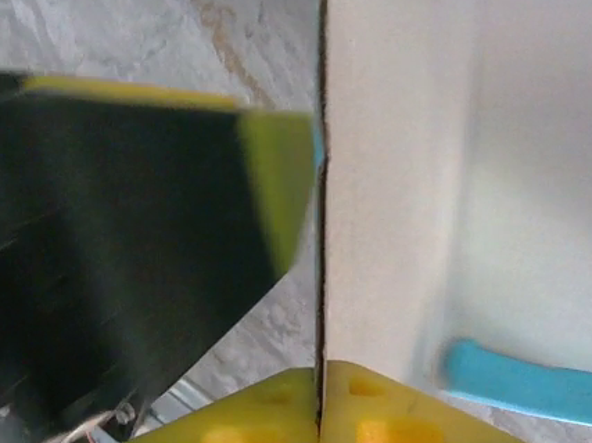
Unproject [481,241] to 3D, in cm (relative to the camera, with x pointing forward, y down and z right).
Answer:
(24.3, 0.9, 8.4)

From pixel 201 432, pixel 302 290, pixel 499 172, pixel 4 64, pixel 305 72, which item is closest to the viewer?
pixel 201 432

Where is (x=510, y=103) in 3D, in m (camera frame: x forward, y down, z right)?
(0.219, -0.049, 0.089)

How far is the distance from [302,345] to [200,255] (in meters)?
0.217

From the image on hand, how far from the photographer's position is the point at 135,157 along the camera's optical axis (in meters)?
0.089

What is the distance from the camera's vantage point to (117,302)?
9.4cm

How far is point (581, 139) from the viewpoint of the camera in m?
0.211

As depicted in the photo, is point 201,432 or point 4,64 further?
point 4,64

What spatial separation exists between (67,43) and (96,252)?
0.888ft

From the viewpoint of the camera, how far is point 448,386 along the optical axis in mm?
254

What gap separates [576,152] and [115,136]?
0.627 feet

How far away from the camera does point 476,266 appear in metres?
0.247

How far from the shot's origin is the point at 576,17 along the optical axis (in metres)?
0.198

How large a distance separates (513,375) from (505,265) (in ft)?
0.169

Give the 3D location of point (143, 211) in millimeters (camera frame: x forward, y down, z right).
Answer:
(92, -2, -26)

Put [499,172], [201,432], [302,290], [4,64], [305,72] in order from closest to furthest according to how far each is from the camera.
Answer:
1. [201,432]
2. [499,172]
3. [305,72]
4. [302,290]
5. [4,64]

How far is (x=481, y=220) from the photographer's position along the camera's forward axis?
0.240 metres

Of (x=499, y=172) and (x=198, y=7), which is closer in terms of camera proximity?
(x=499, y=172)

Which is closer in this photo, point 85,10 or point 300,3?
point 300,3

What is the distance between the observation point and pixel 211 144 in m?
0.096

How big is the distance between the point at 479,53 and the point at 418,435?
7.29 inches

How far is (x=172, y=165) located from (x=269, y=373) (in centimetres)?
25.1

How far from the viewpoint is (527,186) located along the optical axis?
0.742ft
